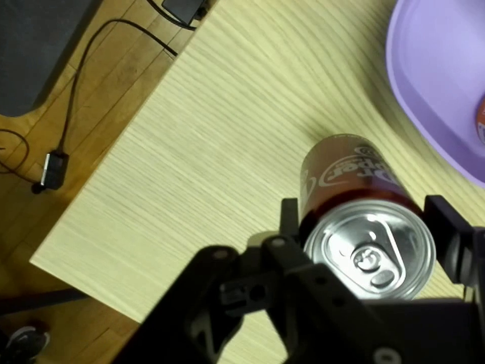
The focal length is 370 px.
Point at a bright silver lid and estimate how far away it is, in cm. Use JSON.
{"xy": [371, 239], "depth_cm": 14.7}
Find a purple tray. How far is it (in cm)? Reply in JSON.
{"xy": [463, 43], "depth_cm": 24.7}
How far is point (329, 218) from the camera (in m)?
0.146
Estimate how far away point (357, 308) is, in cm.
8.1
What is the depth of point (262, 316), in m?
0.348
